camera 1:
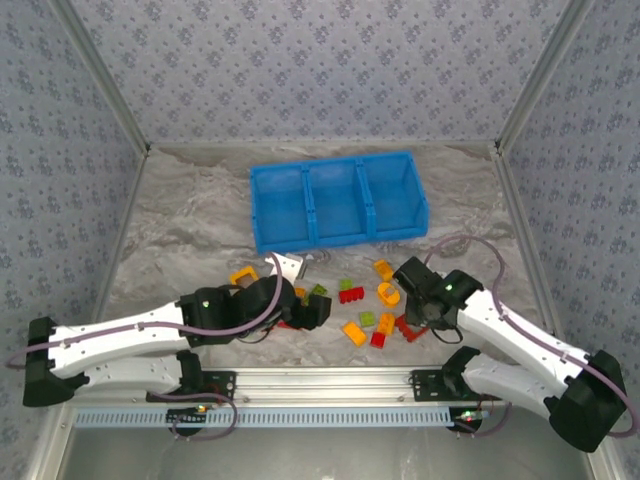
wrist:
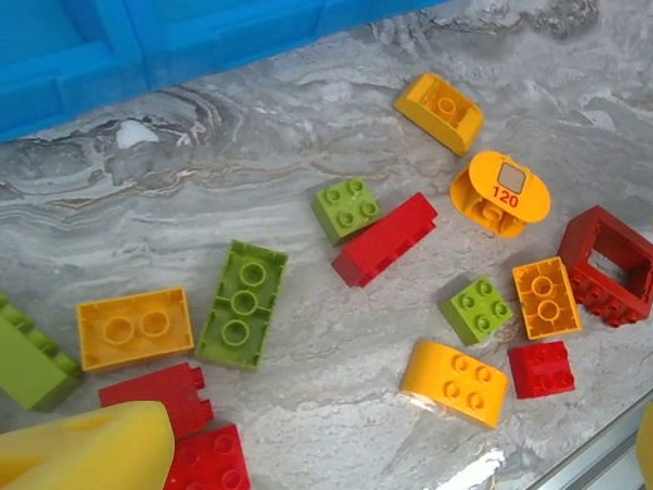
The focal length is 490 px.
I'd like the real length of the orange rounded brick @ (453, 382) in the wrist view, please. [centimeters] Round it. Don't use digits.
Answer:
six centimetres
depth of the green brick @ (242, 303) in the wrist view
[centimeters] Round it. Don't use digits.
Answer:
twenty-six centimetres
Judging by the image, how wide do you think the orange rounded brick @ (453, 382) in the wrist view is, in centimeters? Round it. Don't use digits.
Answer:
three centimetres
